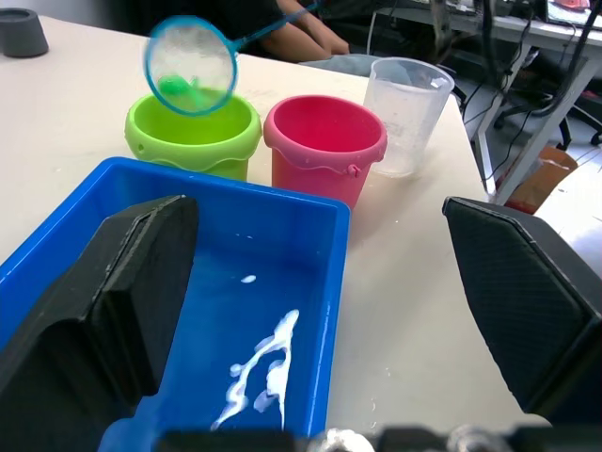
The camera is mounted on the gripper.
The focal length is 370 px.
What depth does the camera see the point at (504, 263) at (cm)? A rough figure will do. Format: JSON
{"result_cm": 7}
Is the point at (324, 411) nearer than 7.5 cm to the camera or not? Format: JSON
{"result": false}
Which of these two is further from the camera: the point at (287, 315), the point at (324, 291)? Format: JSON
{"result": "point at (287, 315)"}
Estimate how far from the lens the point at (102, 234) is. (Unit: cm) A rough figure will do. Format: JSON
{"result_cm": 7}
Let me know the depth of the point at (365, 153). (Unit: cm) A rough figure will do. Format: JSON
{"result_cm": 30}
